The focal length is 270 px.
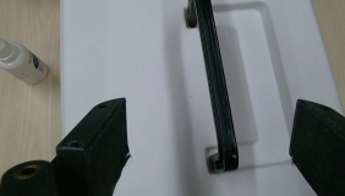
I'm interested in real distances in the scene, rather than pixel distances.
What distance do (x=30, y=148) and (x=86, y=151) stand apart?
27.3 cm

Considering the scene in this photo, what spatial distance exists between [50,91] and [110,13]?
177mm

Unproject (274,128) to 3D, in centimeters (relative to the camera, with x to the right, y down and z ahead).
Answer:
(6.6, 1.9, 16.9)

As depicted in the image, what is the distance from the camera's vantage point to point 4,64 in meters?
0.27

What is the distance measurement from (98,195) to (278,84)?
0.14 metres

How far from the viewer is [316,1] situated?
1.142 feet

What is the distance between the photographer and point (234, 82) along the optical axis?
0.18 metres

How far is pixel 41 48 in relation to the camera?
13.00 inches

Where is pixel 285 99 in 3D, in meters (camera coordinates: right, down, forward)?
(0.074, 0.001, 0.171)

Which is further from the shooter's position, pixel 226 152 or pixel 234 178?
pixel 234 178

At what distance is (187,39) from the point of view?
0.576 feet

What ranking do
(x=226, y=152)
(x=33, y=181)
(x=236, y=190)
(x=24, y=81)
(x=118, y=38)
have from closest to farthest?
(x=33, y=181) → (x=226, y=152) → (x=236, y=190) → (x=118, y=38) → (x=24, y=81)

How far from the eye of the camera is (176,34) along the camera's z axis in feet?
0.58

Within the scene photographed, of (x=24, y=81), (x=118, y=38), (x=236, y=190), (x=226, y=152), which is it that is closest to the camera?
(x=226, y=152)

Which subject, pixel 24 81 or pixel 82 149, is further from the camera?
pixel 24 81

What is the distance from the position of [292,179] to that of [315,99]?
5.4 cm

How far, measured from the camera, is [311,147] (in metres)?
0.09

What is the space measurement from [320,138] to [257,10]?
13.2 cm

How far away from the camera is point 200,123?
6.37 inches

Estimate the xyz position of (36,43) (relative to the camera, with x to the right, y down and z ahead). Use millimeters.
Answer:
(-167, -67, 332)

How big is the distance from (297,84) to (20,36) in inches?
12.71

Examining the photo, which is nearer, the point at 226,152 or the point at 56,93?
the point at 226,152

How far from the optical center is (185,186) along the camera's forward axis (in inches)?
6.00
